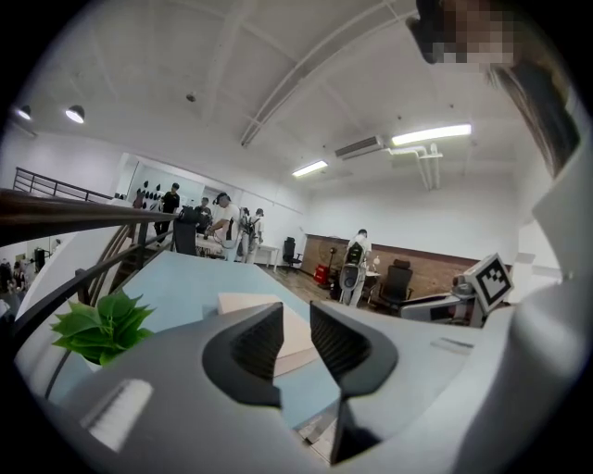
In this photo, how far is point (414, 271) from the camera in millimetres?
2268

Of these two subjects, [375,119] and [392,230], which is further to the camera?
[392,230]

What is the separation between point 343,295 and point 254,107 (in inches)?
166.78

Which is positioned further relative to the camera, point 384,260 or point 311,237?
point 311,237

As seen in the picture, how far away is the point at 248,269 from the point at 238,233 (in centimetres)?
125.8

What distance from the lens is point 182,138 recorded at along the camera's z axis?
2.488 m

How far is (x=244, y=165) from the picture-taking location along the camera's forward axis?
3563 millimetres

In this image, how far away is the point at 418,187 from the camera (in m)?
2.406

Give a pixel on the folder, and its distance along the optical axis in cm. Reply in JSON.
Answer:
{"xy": [242, 304], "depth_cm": 41.2}

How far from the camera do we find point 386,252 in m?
2.763

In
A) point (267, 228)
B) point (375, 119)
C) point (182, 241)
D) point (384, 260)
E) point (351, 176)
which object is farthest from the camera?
point (267, 228)

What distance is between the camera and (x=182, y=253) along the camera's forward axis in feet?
3.658

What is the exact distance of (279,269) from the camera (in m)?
4.395

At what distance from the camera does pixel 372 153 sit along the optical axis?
2.010 m

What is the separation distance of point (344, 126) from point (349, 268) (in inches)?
104.98

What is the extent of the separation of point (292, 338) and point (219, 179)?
3.970m

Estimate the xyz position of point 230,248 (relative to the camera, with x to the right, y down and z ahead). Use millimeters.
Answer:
(-1043, 211, 2003)

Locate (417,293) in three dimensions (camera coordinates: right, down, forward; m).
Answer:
(2.324, 1.162, 2.127)
